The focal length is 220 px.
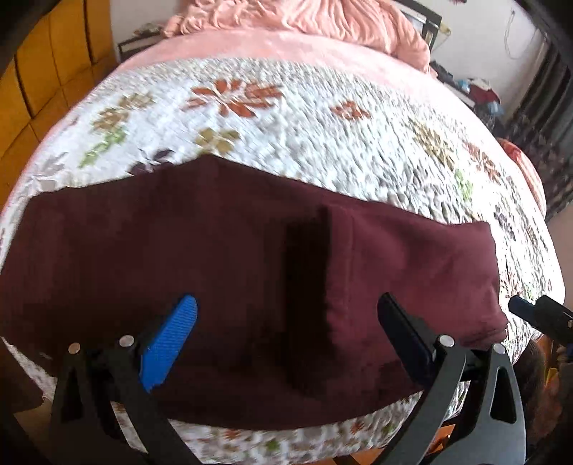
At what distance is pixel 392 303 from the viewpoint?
0.103m

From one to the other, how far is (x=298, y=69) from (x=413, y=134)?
278 mm

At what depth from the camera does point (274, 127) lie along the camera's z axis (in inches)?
9.97

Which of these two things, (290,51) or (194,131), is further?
(290,51)

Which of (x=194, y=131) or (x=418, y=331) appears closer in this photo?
(x=418, y=331)

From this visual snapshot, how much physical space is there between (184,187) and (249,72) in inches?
12.88

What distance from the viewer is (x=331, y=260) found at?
0.154 m

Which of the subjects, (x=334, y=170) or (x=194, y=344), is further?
(x=334, y=170)

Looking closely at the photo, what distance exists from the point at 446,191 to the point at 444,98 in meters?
0.742

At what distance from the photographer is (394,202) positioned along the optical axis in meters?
0.227

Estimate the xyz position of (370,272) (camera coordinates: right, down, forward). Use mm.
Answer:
(66, 30, 167)

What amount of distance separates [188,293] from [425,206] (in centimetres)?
27.2

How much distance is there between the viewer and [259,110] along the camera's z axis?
271 millimetres

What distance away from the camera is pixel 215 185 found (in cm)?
18.1

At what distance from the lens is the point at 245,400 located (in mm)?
114

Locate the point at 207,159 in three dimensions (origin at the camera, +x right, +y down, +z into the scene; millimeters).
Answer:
(-77, -72, 191)

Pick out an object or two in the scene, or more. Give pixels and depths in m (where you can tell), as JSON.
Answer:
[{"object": "pink blanket", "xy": [322, 18]}, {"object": "white floral quilt", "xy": [322, 118], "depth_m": 0.285}, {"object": "maroon pants", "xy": [222, 271], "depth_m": 0.155}]

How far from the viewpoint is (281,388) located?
0.121 m
